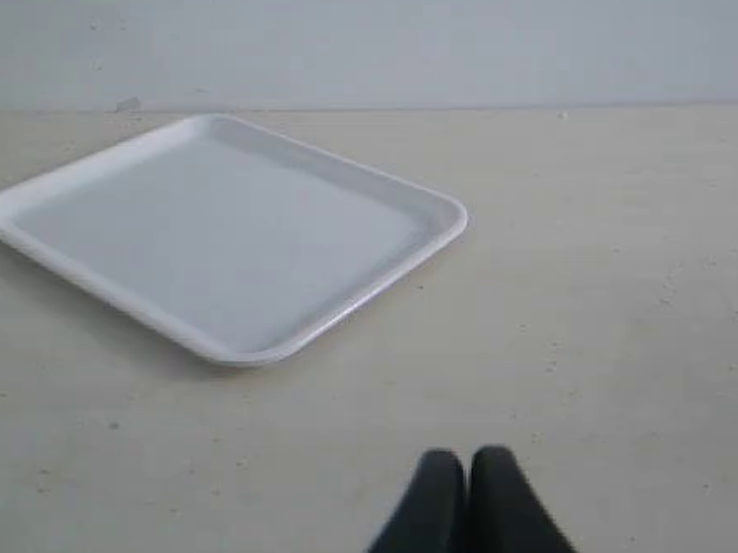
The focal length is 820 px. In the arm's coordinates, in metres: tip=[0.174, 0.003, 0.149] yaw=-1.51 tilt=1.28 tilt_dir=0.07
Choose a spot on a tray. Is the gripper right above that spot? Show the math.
Tray: pixel (219, 242)
Going straight down, the gripper lands: below the image
Gap right in the image: about -0.154 m
Gap up in the image: about 0.337 m
Image right, in the arm's axes = (cos(yaw), sin(yaw)) = (cos(-1.51), sin(-1.51)) = (0.061, -0.998)
Image up, in the arm's axes = (-sin(yaw), cos(yaw)) = (0.998, 0.061)
Move = gap right * image right + gap up * image up = -0.154 * (0.061, -0.998) + 0.337 * (0.998, 0.061) = (0.327, 0.174) m
New position = tip + move = (0.174, 0.003) + (0.327, 0.174) = (0.501, 0.177) m
Distance to move = sqrt(0.327^2 + 0.174^2) = 0.370 m
Lined up (within 0.02 m)? 0.370 >= 0.02, so no
